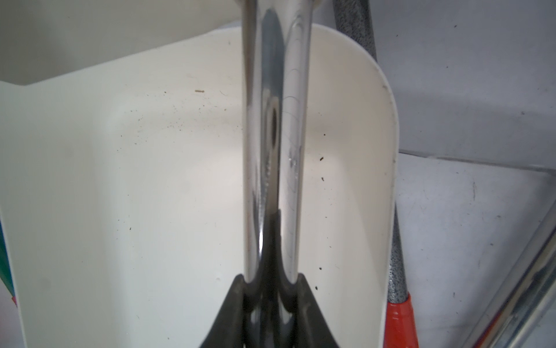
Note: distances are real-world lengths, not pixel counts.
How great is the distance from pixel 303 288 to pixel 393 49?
17.0 centimetres

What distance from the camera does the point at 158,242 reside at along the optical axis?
19.4cm

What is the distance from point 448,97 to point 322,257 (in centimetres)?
15.5

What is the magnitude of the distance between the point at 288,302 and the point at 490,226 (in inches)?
7.29

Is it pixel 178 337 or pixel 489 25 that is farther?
pixel 178 337

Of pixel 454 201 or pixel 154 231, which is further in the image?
pixel 154 231

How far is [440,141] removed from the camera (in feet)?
0.493

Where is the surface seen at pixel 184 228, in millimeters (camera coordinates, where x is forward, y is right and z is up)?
(189, -84, -49)

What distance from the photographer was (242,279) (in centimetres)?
7.3

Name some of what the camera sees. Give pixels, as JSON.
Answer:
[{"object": "shaft", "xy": [270, 120]}]

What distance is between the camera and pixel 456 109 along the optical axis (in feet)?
0.478

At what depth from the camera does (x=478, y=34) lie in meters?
0.138

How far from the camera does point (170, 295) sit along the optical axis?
0.201 metres

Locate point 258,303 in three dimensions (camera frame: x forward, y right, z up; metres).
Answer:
(0.072, -0.005, -0.045)

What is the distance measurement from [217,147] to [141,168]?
7.7 cm

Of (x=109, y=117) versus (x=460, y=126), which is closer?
(x=460, y=126)

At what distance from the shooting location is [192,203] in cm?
18.5

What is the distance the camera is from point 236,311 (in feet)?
0.198
